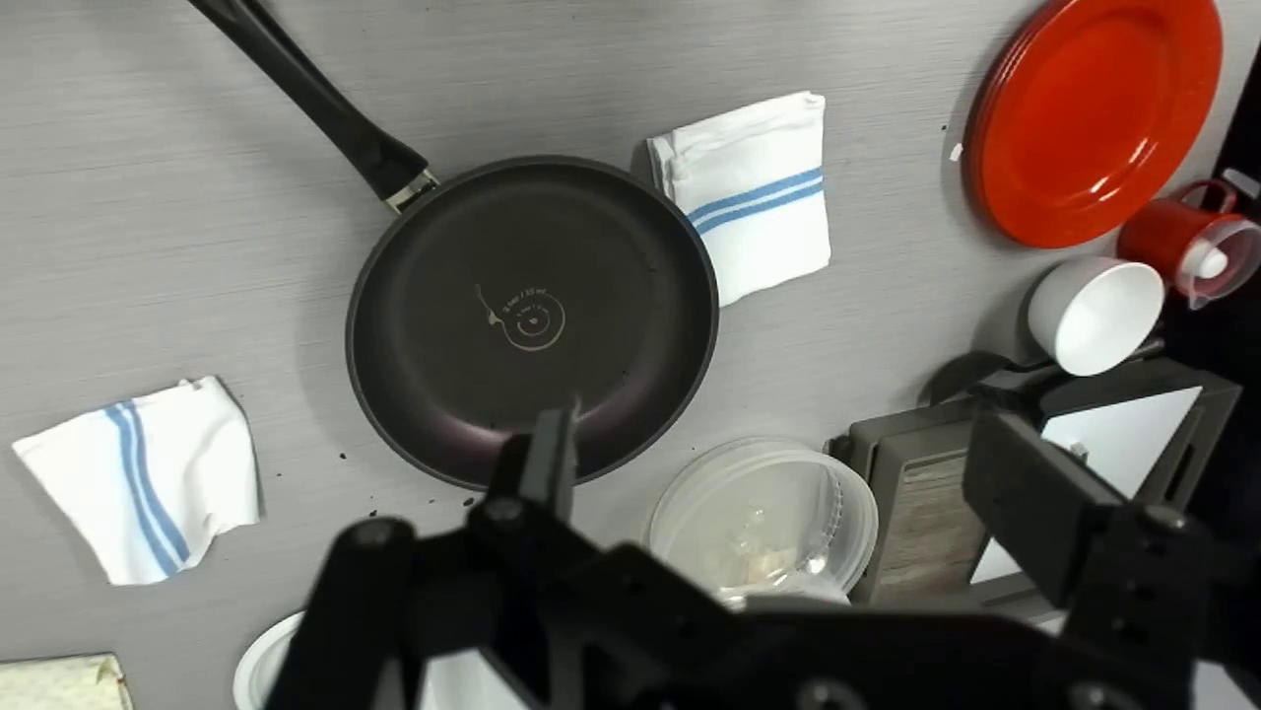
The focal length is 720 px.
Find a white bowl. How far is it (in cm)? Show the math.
Pixel: (1095, 316)
Edges: (1052, 269), (1138, 346)
Apparent size = sqrt((1138 - 1052)^2 + (346 - 269)^2) = 115 px
Actual size: about 11.7 cm
Distance = focal length * actual size / apparent size = 720 * 11.7 / 115 = 73.3 cm
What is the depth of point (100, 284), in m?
0.538
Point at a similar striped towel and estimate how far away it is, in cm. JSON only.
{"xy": [758, 206], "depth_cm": 62.4}
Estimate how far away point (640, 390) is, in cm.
67.5
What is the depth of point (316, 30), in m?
0.497
